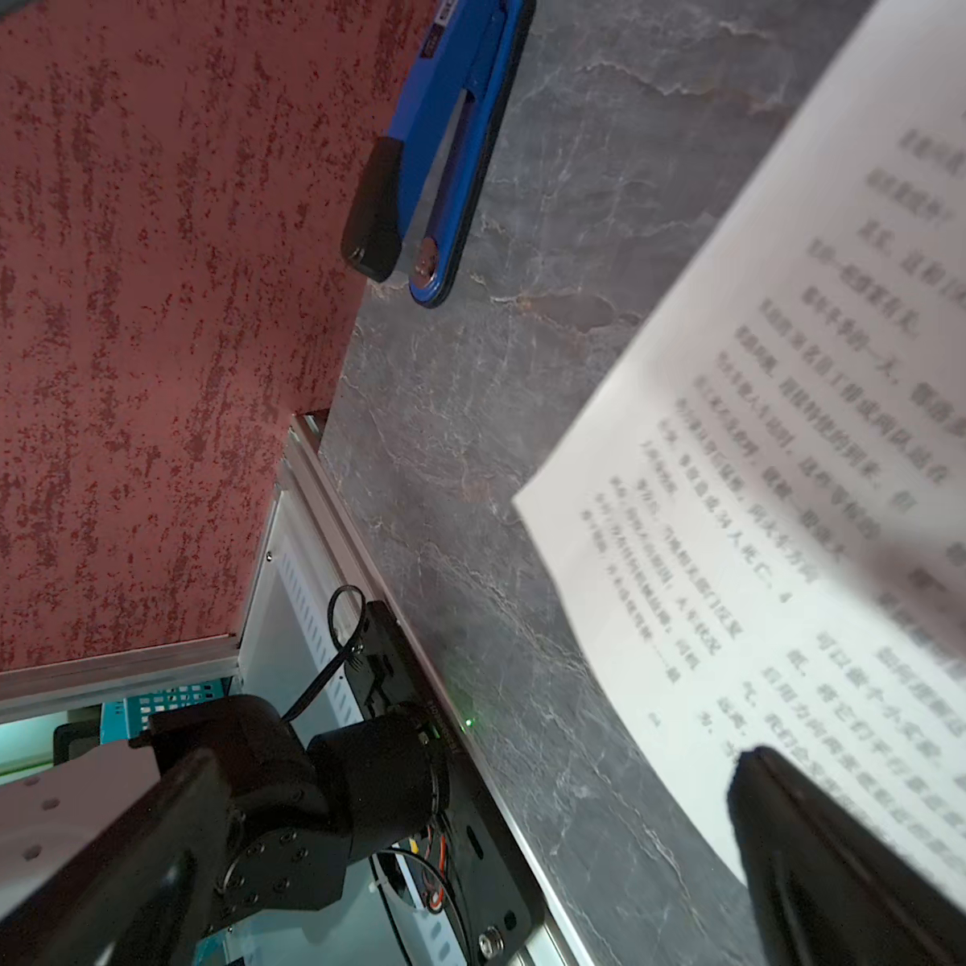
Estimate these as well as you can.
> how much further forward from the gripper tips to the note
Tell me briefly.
0.077 meters.
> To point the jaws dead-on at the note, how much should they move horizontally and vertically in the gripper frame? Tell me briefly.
The move is 0.121 meters right and 0.008 meters up.
